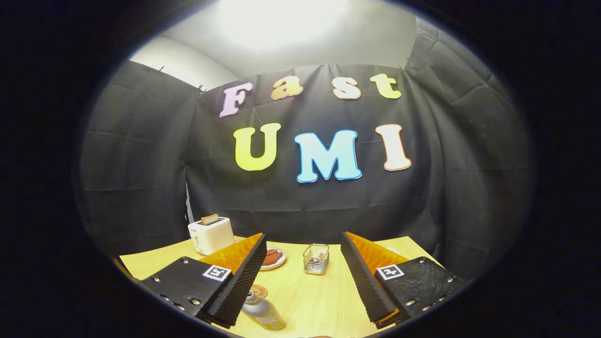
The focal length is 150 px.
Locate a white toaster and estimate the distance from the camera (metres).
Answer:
(211, 234), 0.508 metres

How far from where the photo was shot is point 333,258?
513 mm

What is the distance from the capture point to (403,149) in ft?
2.328

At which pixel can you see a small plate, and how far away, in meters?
[282,260], 0.478 meters

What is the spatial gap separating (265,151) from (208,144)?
0.469 meters

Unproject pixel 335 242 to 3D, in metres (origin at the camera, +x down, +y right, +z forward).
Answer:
(0.413, 0.165, 0.733)

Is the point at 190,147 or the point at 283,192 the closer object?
the point at 283,192

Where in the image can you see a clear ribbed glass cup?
(316, 258)

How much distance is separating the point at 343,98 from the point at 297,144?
0.430 m

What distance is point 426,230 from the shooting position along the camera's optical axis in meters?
0.600

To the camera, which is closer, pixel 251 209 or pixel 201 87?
pixel 251 209

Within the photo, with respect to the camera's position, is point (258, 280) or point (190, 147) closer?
point (258, 280)

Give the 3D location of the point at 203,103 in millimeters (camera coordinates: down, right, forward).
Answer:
(-706, -862, 974)

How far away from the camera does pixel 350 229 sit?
72.6 cm

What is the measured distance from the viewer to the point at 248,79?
921 mm

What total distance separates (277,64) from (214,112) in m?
1.355

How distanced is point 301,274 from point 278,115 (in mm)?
907

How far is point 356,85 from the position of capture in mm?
786

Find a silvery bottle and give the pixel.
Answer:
[263, 312]

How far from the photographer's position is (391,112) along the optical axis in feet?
2.420

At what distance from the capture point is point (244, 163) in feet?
2.783

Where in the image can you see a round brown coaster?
(258, 291)

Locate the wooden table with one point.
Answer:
(310, 300)
